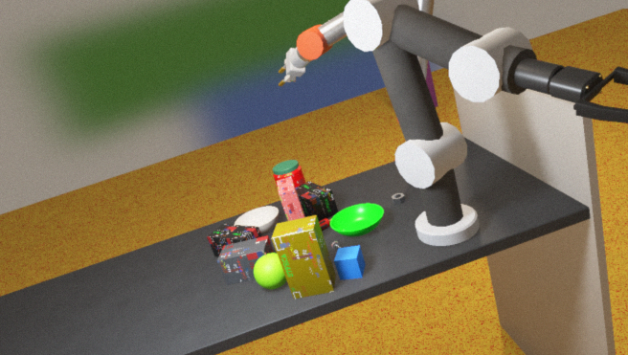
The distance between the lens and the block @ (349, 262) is 110.5 cm.
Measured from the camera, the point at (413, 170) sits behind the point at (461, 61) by 16.7 cm.
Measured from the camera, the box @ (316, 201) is 139.5 cm away.
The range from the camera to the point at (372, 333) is 214.7 cm.
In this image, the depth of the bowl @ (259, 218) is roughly 151.9 cm.
